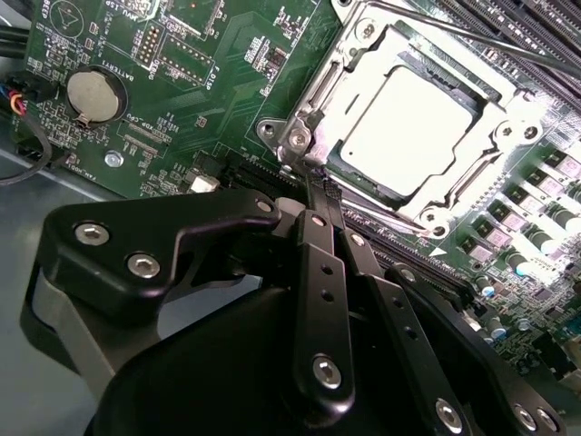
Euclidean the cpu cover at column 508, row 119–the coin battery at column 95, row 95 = 6 in
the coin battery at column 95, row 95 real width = 1 in
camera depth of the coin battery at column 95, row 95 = 6 in
